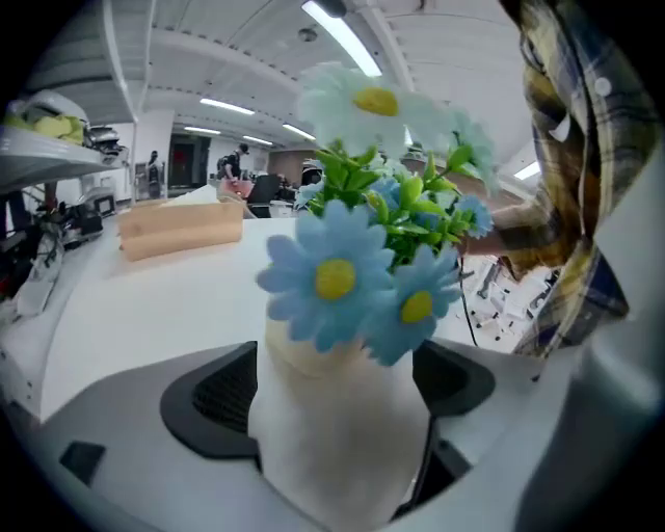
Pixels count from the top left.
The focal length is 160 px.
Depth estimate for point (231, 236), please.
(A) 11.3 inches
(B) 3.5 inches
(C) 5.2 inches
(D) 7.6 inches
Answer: A
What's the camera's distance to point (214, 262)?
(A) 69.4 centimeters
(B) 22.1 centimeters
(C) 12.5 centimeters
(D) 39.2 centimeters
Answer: B
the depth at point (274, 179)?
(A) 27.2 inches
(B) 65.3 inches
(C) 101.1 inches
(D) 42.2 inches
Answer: B
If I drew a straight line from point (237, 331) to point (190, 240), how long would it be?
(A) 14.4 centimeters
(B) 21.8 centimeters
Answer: B
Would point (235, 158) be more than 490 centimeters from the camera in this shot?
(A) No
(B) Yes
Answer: A
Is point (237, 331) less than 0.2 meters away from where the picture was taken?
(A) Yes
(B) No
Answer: A
